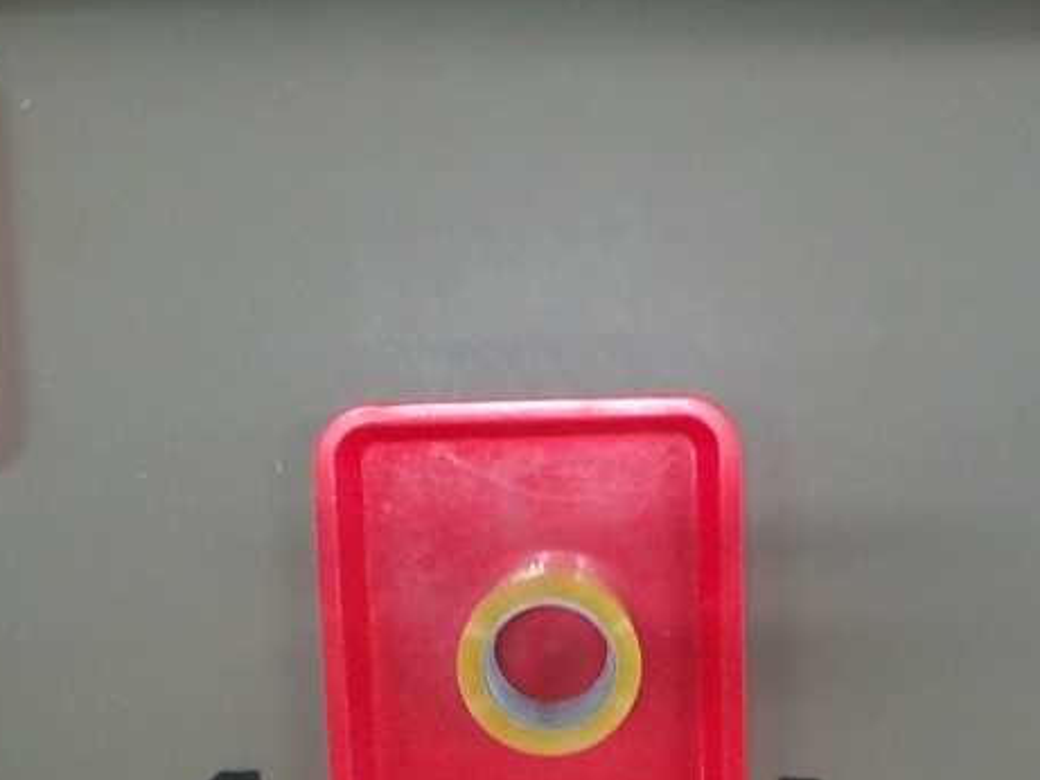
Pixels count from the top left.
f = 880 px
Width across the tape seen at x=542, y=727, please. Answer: 110 mm.
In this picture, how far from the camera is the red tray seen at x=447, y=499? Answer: 569 mm.
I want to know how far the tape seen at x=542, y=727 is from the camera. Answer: 537 mm.
